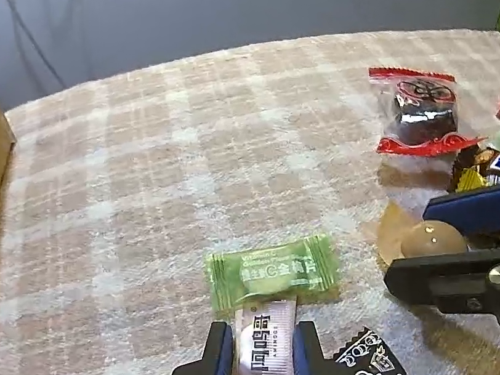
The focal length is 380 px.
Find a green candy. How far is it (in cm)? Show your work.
Pixel: (302, 267)
Edge pixels: (210, 284), (337, 261)
Size in the image = √((337 − 210)² + (284 − 261)²) = 129 px
Actual size ≈ 4.9 cm
Distance from the camera = focal length × actual size / size in the image = 380 × 4.9 / 129 = 14.4 cm
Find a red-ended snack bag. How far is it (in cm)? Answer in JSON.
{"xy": [418, 103], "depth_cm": 16.3}
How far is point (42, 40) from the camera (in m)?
0.505
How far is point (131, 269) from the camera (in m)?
0.144
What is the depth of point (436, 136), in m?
0.163
